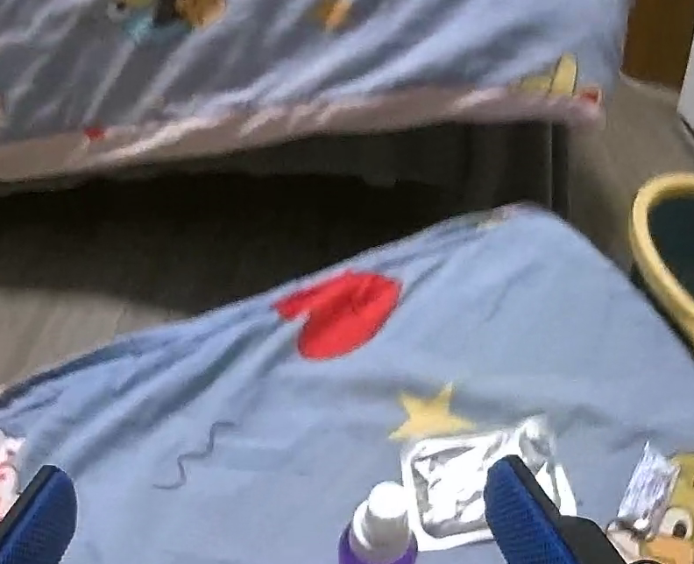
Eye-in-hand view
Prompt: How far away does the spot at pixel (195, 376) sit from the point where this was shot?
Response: Approximately 33.2cm.

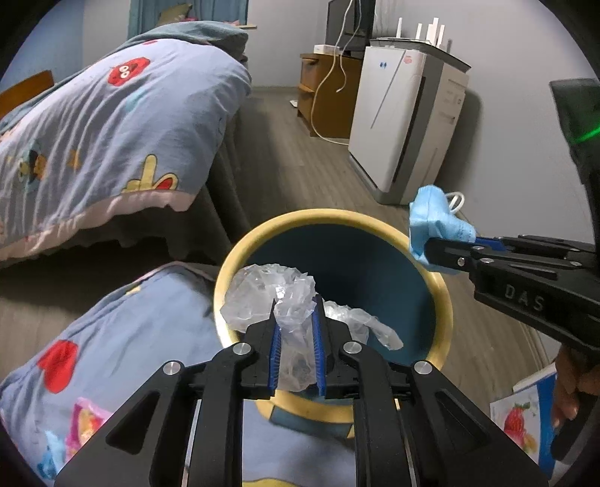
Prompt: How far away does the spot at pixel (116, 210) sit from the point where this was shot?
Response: Approximately 22.0cm.

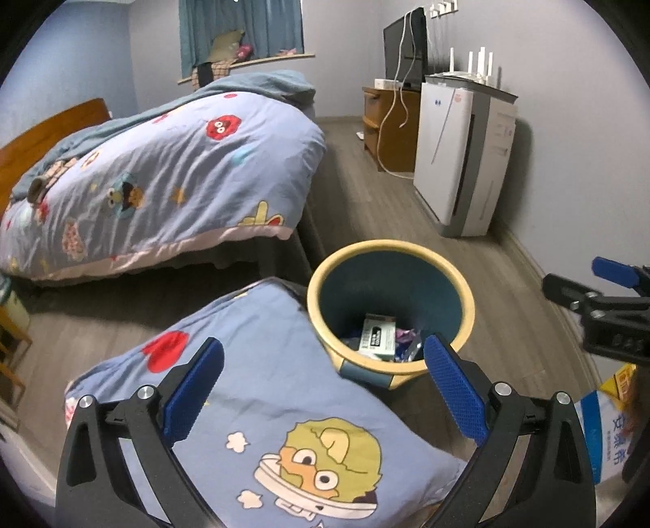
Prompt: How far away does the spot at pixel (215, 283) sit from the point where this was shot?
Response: Approximately 76.9cm.

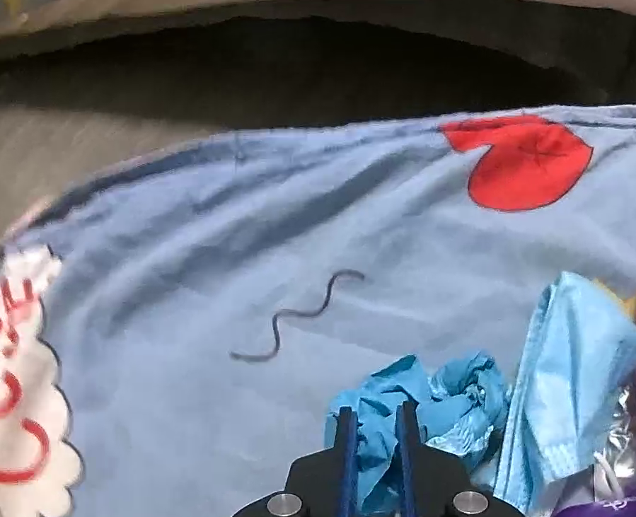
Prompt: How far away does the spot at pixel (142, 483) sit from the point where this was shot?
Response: Approximately 13.6cm.

